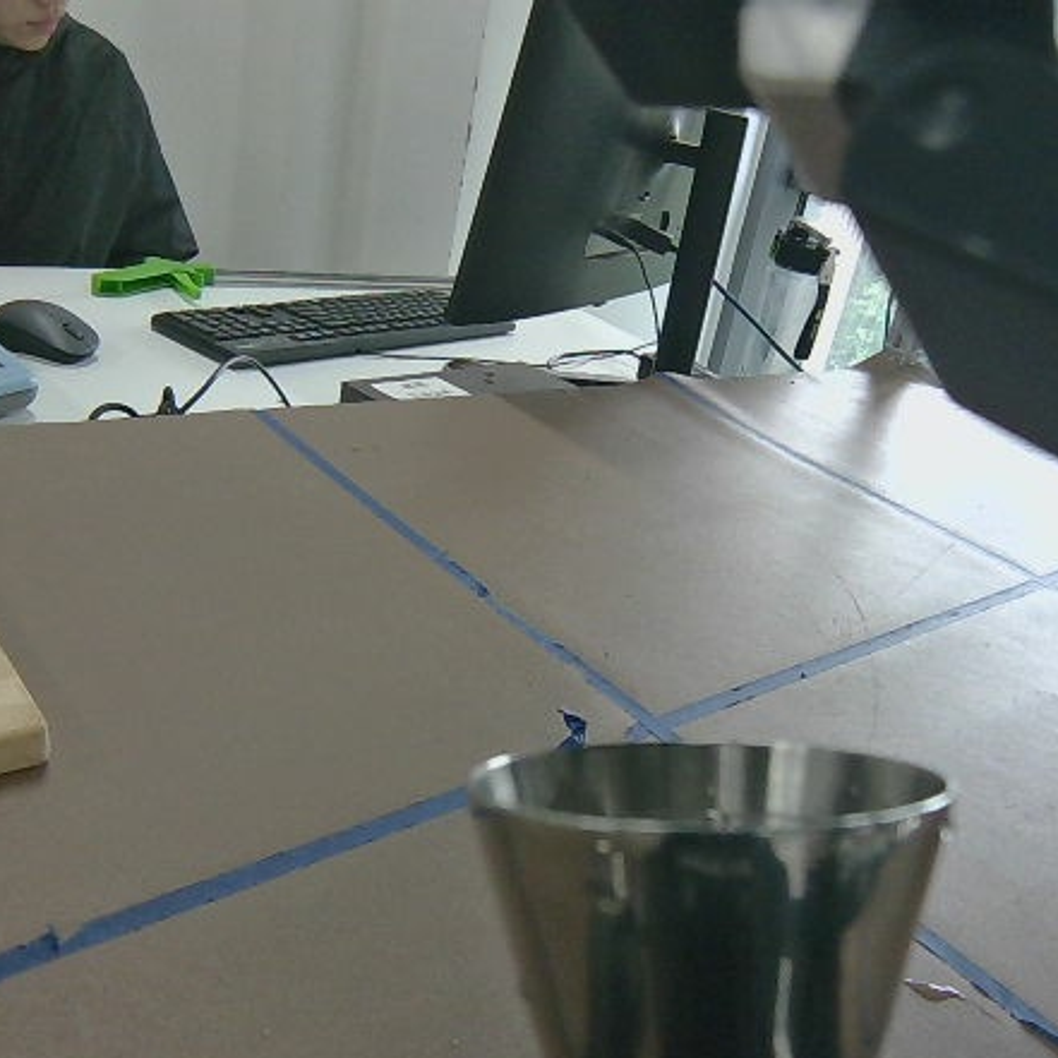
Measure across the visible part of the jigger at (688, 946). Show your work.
Actual size ~ 7.7 cm
Edge pixels: (512, 946), (910, 946)
Size in the image = 910 - 512 = 398 px
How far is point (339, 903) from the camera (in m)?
0.38
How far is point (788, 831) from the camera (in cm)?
17.8
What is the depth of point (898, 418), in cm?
110.7
